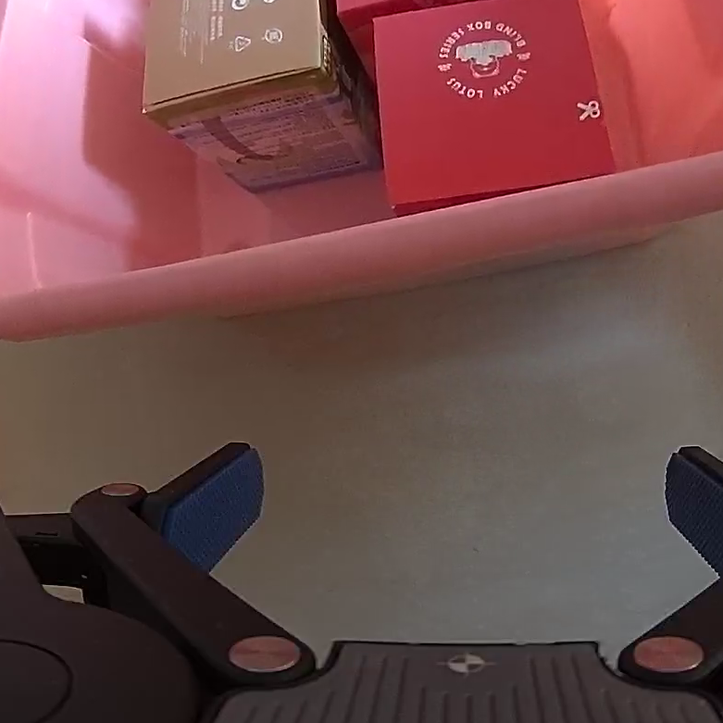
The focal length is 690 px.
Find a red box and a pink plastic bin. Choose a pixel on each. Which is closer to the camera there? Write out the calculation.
Red box: at (491, 103), depth ≈ 21.1 cm
Pink plastic bin: at (94, 220), depth ≈ 25.3 cm
Compare the depths: 21.1 < 25.3
Answer: red box
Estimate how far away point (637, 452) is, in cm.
30.5
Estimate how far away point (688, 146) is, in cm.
26.2
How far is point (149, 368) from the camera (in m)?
0.335
